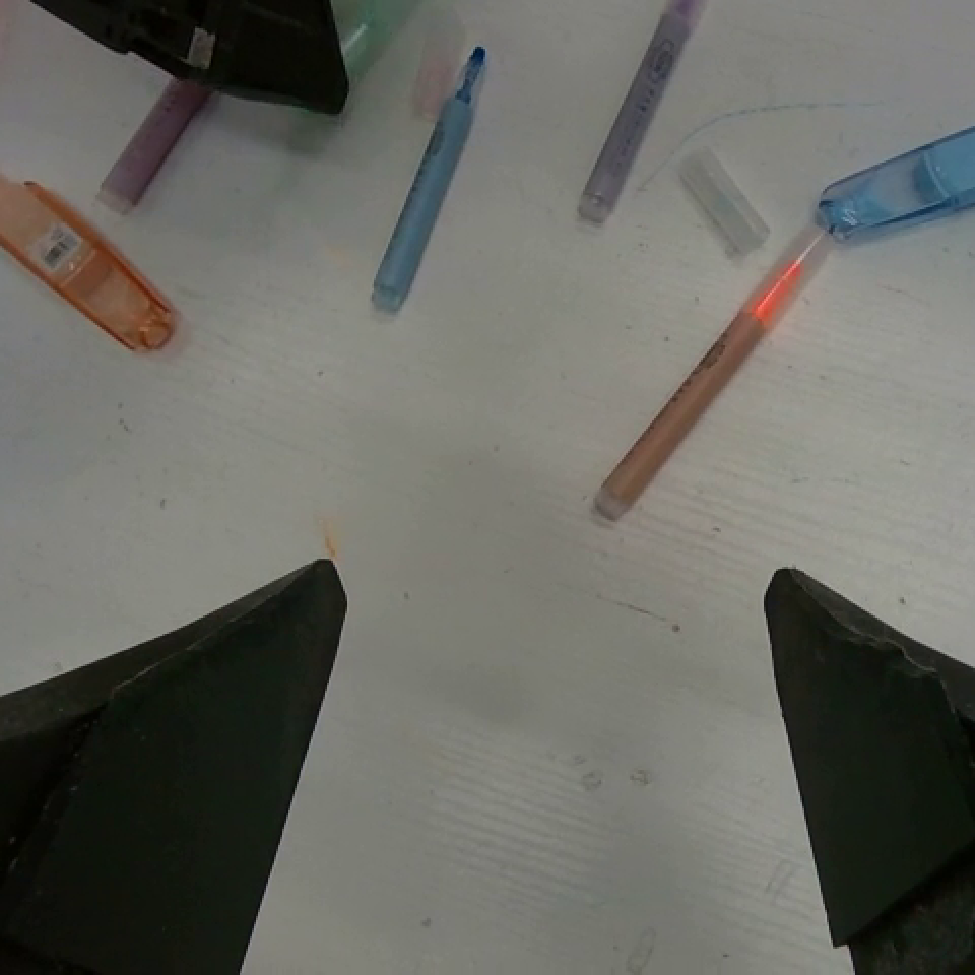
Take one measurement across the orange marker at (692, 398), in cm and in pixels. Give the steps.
Real size: about 12.4 cm
Endpoints: (603, 512), (824, 231)
Size in the image = sqrt((824 - 603)^2 + (512 - 231)^2) = 357 px
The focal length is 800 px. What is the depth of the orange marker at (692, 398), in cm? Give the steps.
Depth = focal length * real size / size in the image = 800 * 12.4 / 357 = 27.8 cm
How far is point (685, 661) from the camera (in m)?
0.256
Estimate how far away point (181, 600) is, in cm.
27.3
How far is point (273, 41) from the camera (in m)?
0.254
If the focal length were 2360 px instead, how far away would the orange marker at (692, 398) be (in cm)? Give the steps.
Depth = focal length * real size / size in the image = 2360 * 12.4 / 357 = 82.0 cm
